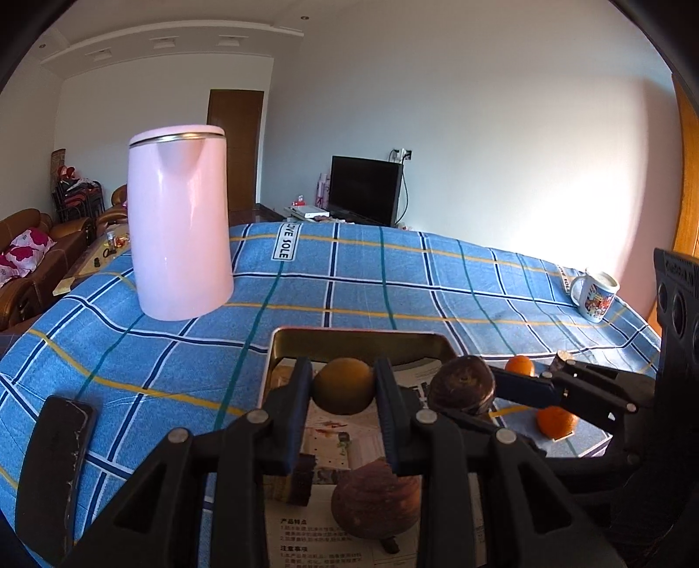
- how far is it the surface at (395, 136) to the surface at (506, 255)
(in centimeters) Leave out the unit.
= 157.0
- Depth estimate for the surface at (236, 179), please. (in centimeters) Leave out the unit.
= 370.0
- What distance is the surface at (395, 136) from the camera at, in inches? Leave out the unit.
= 63.8
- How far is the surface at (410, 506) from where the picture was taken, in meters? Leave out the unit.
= 0.096
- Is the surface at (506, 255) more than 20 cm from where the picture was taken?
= Yes
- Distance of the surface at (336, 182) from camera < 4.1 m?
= Yes
